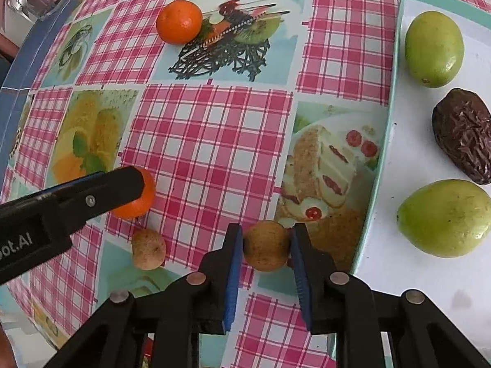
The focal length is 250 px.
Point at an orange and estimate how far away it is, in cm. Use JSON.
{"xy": [179, 20], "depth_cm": 15.9}
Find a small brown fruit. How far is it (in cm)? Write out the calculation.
Location: (266, 243)
Endpoints: (266, 220), (266, 271)
Apparent size = 271 − 220 = 51 px
True size ≈ 2.6 cm
Distance = focal length × true size ÷ apparent size = 250 × 2.6 ÷ 51 = 12.7 cm
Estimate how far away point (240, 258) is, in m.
0.10
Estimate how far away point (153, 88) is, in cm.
18.2
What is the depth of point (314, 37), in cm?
15.9
